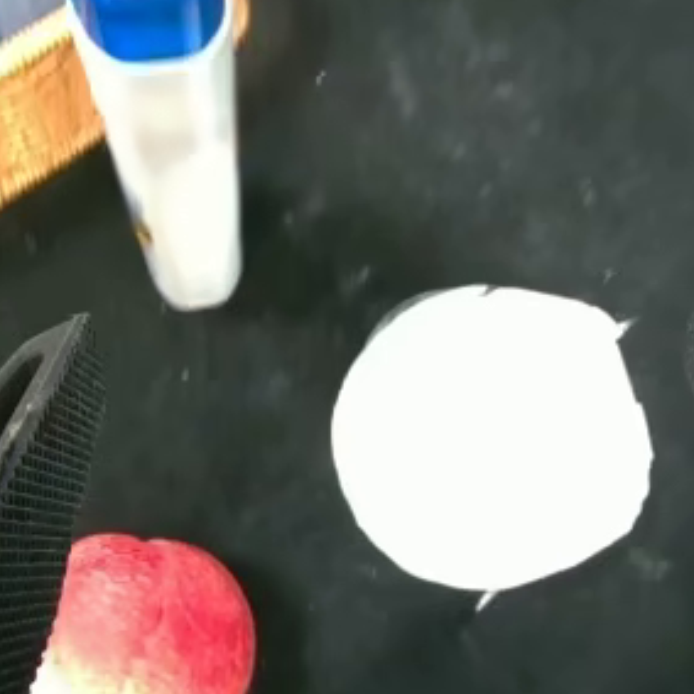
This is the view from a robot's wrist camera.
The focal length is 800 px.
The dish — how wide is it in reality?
4.1in
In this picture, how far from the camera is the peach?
7.8in
